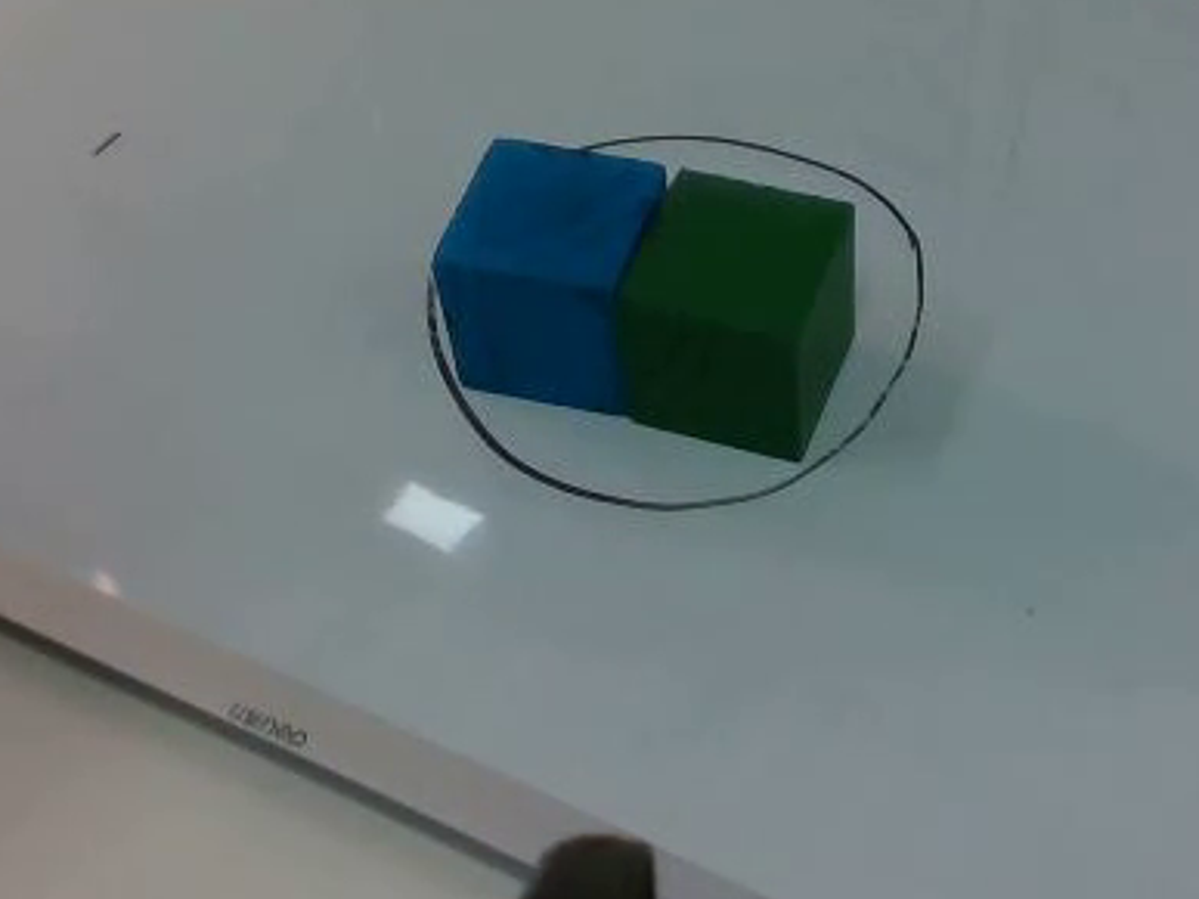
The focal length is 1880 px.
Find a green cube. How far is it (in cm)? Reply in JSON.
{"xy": [735, 299], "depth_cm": 46.7}
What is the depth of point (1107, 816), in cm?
42.7
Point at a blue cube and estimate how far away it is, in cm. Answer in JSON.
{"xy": [543, 234], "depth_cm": 48.3}
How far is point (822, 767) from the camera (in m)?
0.438
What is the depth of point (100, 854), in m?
0.433
